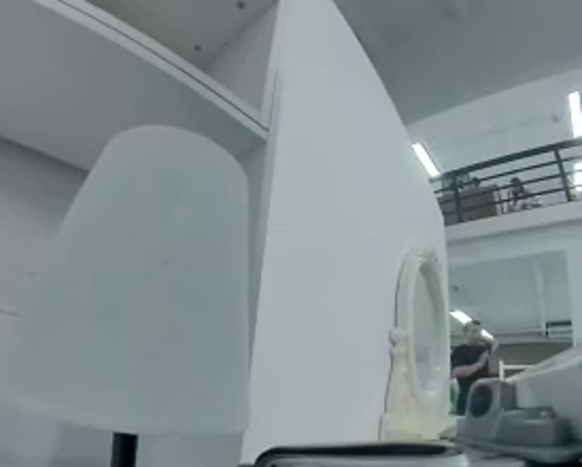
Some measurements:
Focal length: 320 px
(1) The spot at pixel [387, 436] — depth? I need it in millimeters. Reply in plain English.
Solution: That's 884 mm.
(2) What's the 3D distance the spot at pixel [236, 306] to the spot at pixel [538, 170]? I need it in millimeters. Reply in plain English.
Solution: approx 4858 mm
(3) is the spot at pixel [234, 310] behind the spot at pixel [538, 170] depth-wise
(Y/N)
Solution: N
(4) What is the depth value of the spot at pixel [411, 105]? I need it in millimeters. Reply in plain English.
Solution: Close to 4721 mm.
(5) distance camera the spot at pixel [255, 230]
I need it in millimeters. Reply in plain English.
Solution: Somewhere near 333 mm.
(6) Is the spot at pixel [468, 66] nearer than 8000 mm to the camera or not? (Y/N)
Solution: Y
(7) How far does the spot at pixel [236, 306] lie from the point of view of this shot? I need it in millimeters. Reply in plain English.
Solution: Roughly 174 mm from the viewpoint.
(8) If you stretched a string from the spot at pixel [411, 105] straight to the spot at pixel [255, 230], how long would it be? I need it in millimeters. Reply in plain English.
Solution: 5148 mm
